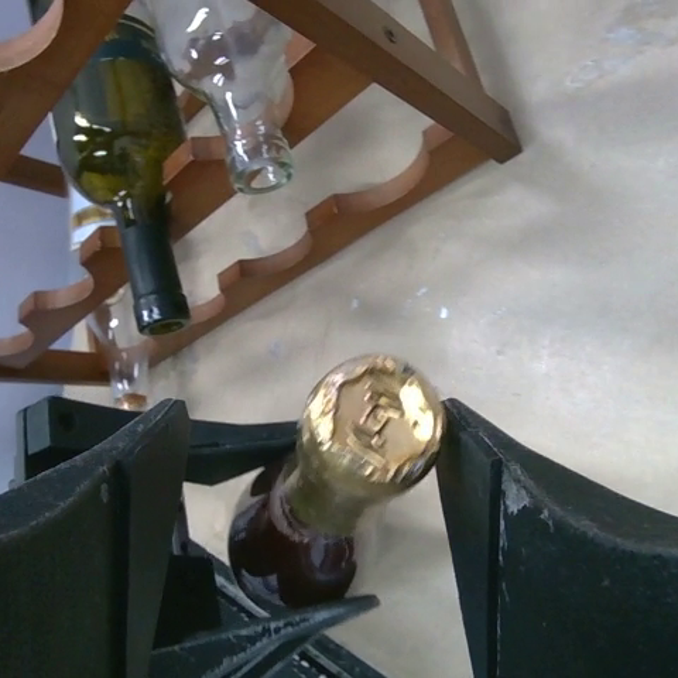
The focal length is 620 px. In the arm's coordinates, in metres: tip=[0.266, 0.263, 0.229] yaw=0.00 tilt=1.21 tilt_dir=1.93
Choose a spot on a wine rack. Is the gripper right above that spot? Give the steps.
Wine rack: at (352, 48)
Going straight down, the gripper lands at: (612, 432)
Offset right in the image: about -0.040 m
Offset up in the image: about 0.153 m
Image right, in the arm's axes = (cos(yaw), sin(yaw)) = (cos(0.00), sin(0.00)) = (1.000, 0.000)
Image up, in the arm's axes = (-sin(yaw), cos(yaw)) = (0.000, 1.000)
Move = offset right * image right + offset up * image up = -0.040 * (1.000, 0.000) + 0.153 * (0.000, 1.000) = (-0.040, 0.153) m
New position = tip + move = (0.266, 0.263) + (-0.040, 0.153) = (0.226, 0.416) m
Length of the move = sqrt((-0.040)^2 + 0.153^2) = 0.158 m
Lined up (within 0.02 m)? 0.158 >= 0.02, so no
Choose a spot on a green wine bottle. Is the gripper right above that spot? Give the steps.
Green wine bottle: at (116, 113)
Going straight down, the gripper lands at: (612, 432)
Offset right in the image: about -0.182 m
Offset up in the image: about 0.170 m
Image right, in the arm's axes = (cos(yaw), sin(yaw)) = (cos(0.00), sin(0.00)) = (1.000, 0.000)
Image up, in the arm's axes = (-sin(yaw), cos(yaw)) = (0.000, 1.000)
Move = offset right * image right + offset up * image up = -0.182 * (1.000, 0.000) + 0.170 * (0.000, 1.000) = (-0.182, 0.170) m
New position = tip + move = (0.266, 0.263) + (-0.182, 0.170) = (0.084, 0.433) m
Length of the move = sqrt((-0.182)^2 + 0.170^2) = 0.249 m
Lined up (within 0.02 m)? 0.249 >= 0.02, so no
